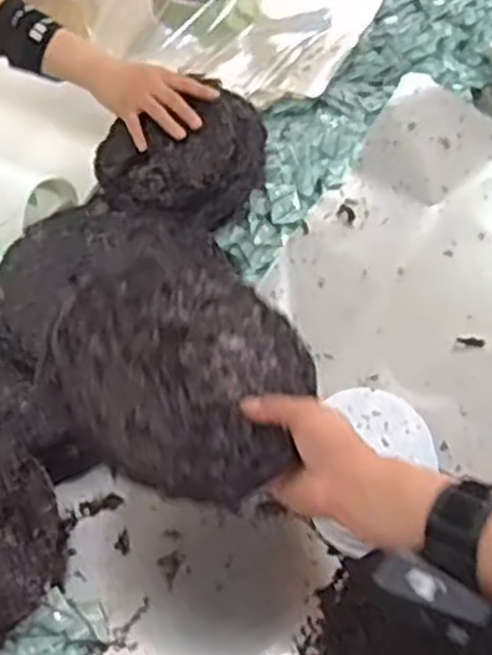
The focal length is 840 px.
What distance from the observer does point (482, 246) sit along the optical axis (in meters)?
0.99

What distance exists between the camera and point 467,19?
3.834ft

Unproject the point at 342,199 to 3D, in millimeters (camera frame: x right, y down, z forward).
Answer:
(116, -154, 997)

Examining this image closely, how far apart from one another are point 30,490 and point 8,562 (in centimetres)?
7.0

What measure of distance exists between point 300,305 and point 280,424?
344 millimetres

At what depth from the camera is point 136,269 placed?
2.130 feet

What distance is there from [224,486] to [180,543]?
0.25 metres

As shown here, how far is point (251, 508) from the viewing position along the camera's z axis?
2.624 feet

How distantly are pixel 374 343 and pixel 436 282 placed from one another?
121mm

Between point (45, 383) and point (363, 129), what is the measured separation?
2.052 feet

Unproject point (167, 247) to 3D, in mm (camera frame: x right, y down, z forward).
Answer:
(-82, -84, 886)

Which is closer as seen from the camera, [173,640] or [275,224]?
[173,640]

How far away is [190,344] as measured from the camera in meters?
0.62

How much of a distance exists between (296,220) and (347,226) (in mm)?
63

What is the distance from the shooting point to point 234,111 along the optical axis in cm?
98.9

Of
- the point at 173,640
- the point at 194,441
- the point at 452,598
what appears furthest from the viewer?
the point at 173,640

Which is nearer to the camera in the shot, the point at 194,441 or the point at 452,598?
the point at 452,598

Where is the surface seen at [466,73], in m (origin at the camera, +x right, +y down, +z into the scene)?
(0.304, -0.348, 1.133)

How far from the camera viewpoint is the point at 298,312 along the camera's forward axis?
92.2 cm

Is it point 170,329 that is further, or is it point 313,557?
point 313,557

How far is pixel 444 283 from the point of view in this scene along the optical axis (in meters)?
0.96

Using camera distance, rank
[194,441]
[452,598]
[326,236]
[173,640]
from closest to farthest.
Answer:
[452,598], [194,441], [173,640], [326,236]

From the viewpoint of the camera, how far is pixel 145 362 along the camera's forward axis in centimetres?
59.9
